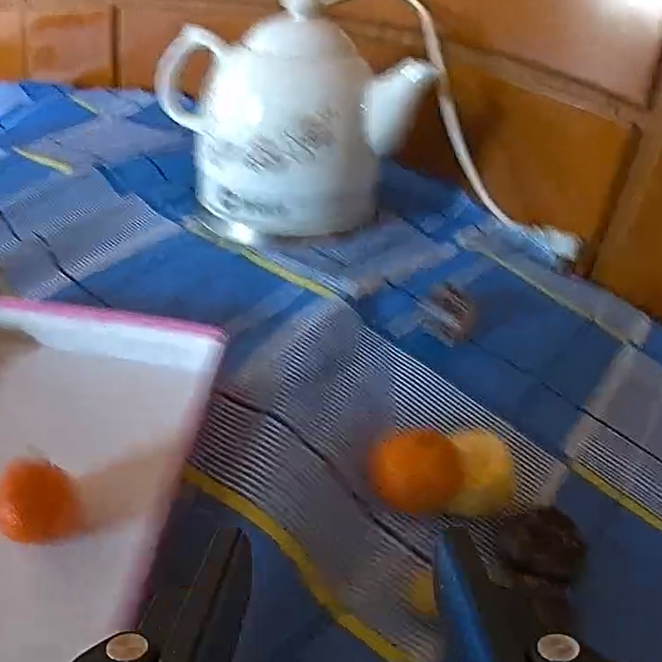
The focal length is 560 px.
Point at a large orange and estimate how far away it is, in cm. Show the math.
Pixel: (415, 472)
Endpoints: (369, 477), (459, 467)
Apparent span = sqrt((459 - 369)^2 + (477 - 467)^2) = 91 px
Real span: about 4.2 cm
Distance from the camera = focal length * real span / apparent span = 560 * 4.2 / 91 = 25.8 cm
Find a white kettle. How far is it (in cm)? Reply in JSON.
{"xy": [295, 124], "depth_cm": 35.6}
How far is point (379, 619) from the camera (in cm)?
22.0
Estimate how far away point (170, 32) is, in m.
0.628
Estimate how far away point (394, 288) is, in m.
0.385
